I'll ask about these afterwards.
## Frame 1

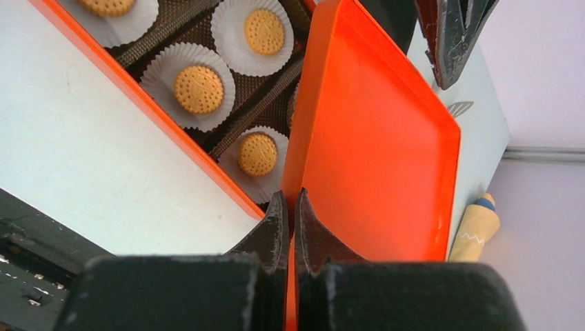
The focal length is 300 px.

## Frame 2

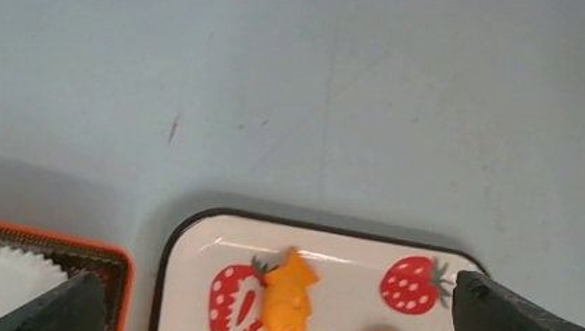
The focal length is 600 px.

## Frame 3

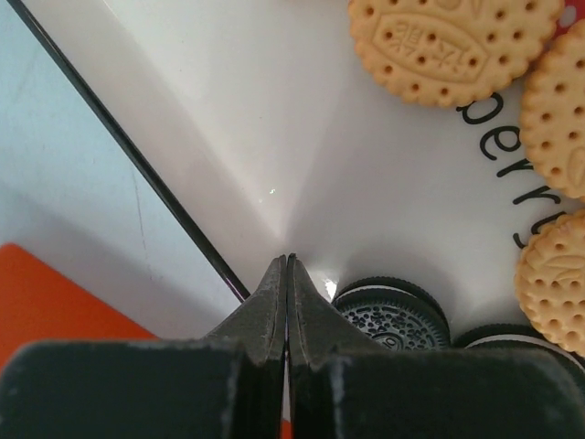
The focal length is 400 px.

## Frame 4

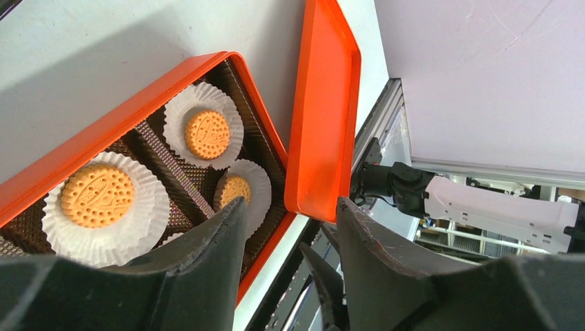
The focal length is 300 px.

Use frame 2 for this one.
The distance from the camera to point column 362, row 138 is forty-seven centimetres.
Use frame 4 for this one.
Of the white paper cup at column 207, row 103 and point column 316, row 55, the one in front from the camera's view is the white paper cup at column 207, row 103.
